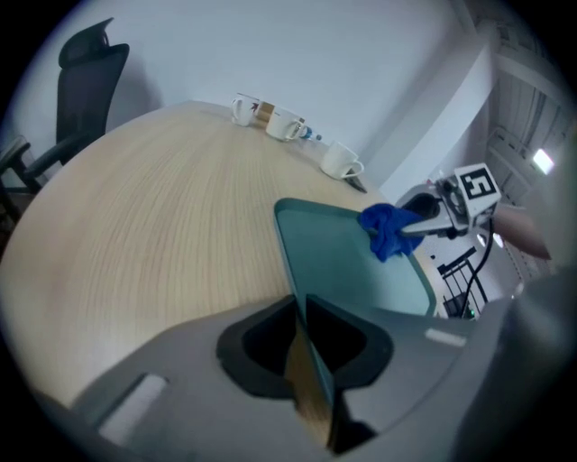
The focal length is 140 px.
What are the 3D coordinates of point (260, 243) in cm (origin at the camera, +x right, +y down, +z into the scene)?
(-3.0, 1.3, 13.2)

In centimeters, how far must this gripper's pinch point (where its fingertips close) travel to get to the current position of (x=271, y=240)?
5.9

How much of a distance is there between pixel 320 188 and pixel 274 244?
0.638 feet

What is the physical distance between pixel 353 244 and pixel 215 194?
201 millimetres

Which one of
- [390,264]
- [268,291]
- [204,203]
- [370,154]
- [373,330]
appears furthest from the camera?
[370,154]

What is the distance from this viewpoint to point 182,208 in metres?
0.114

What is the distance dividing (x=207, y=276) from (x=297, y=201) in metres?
0.143

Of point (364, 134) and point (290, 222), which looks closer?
point (290, 222)

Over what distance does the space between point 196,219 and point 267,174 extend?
0.145 meters

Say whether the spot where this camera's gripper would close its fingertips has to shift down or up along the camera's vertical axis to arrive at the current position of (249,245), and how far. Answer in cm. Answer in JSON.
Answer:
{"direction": "up", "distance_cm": 3.8}

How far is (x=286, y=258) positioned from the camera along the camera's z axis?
13.6cm

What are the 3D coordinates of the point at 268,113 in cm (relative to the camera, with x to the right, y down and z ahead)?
(-10.6, -55.6, 52.5)

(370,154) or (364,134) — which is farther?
(370,154)

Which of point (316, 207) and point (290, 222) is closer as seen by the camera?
point (290, 222)

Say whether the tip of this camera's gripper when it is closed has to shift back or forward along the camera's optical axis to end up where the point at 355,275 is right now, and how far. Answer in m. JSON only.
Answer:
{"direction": "forward", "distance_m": 0.048}

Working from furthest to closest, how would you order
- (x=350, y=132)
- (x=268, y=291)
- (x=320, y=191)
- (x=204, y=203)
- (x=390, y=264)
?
(x=350, y=132) → (x=320, y=191) → (x=390, y=264) → (x=204, y=203) → (x=268, y=291)

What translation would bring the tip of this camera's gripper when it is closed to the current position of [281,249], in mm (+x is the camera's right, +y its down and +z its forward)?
(-17, -33, 31)

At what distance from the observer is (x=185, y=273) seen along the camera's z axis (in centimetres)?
8.4

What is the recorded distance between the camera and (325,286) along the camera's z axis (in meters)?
0.139

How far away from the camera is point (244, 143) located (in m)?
0.270

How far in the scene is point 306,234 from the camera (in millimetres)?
170

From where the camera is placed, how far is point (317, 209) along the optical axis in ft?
0.678

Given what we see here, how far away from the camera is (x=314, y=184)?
27.9 centimetres

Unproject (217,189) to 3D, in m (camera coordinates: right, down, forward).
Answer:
(-0.088, -0.049, 0.150)

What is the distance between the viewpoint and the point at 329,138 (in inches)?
31.12

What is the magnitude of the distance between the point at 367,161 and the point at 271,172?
1106 millimetres
